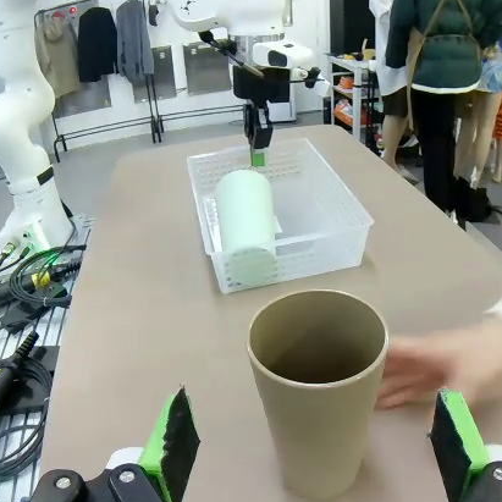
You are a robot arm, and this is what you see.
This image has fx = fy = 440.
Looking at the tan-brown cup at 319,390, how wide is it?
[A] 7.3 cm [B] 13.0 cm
A
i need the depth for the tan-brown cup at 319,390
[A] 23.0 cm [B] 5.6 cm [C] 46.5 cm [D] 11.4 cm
A
